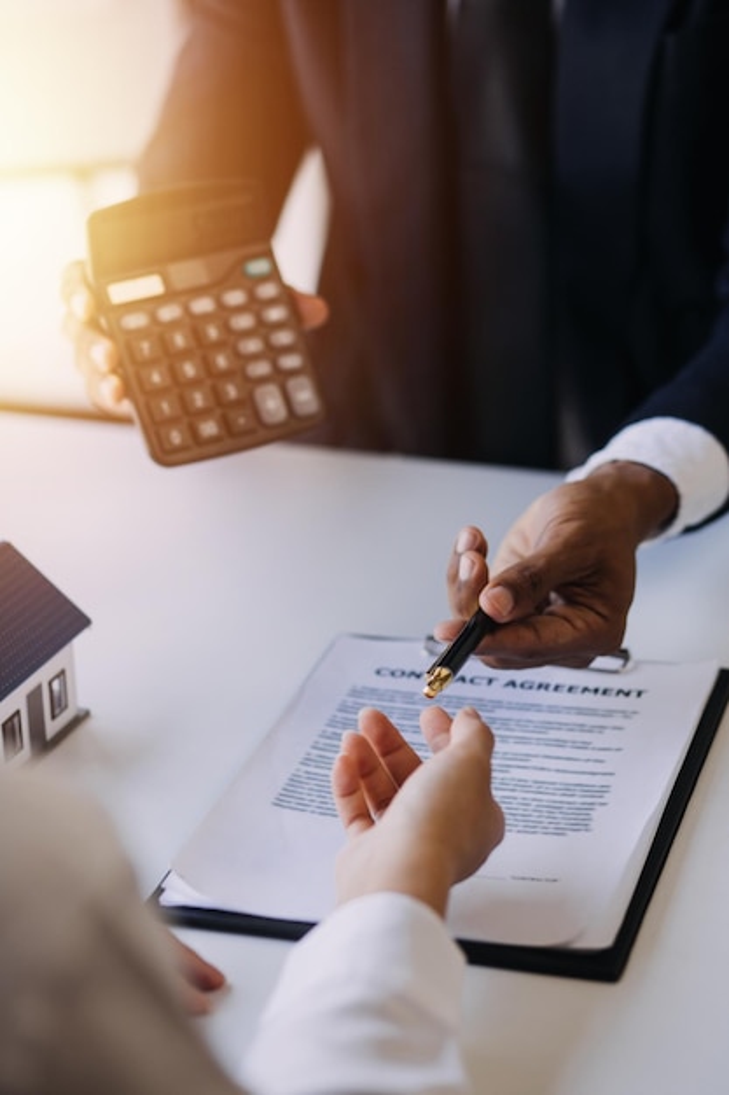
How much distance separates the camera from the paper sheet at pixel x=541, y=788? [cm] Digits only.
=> 128.8
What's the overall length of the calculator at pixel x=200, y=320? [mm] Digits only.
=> 187
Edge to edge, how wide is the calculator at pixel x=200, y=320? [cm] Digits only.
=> 12.0
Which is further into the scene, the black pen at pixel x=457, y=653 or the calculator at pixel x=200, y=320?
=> calculator
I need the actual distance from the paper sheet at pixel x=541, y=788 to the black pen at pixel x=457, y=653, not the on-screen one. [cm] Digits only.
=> 8.7
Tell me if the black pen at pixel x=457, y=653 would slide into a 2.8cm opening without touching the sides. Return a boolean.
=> True
